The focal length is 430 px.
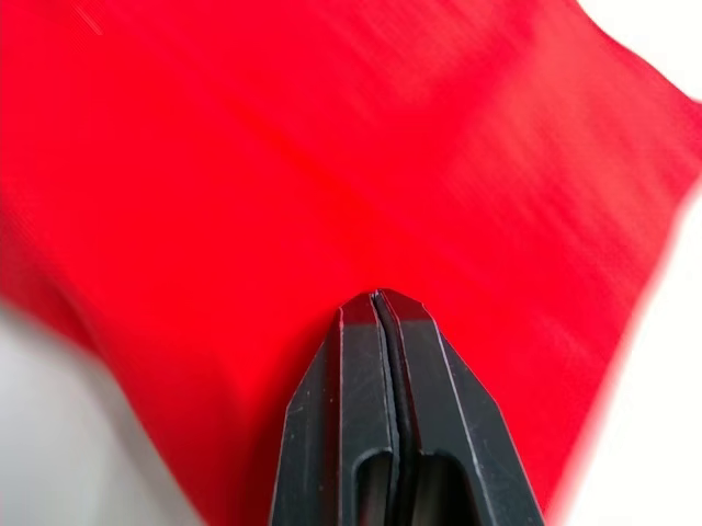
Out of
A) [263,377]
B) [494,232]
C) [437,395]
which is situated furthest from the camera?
[494,232]

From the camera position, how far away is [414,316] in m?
0.077

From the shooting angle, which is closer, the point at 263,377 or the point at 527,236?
the point at 263,377

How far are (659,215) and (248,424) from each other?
0.459 feet

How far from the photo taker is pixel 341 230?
104mm

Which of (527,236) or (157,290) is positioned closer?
(157,290)

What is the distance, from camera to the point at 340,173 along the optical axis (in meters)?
0.109

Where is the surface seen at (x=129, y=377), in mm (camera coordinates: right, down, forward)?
(-42, 22, 80)

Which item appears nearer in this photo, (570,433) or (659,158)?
(570,433)

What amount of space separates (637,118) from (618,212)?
0.045 metres

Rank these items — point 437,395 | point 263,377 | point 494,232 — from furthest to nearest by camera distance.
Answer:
point 494,232 → point 263,377 → point 437,395

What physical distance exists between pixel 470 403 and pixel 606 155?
117 mm

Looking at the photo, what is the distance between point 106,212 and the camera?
8.9 cm

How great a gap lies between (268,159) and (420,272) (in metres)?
0.046

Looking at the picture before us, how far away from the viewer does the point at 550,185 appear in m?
0.128

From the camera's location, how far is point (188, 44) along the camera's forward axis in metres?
0.110

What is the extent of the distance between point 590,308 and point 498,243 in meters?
0.030

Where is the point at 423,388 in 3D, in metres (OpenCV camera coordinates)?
(0.010, 0.019, 0.063)

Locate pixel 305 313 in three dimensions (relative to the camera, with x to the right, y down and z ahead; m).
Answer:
(-0.010, 0.012, 0.094)

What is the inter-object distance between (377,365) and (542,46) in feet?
0.476

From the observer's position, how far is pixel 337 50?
0.400ft

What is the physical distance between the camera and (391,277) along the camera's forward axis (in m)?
0.103

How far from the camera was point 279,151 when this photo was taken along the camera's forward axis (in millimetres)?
106
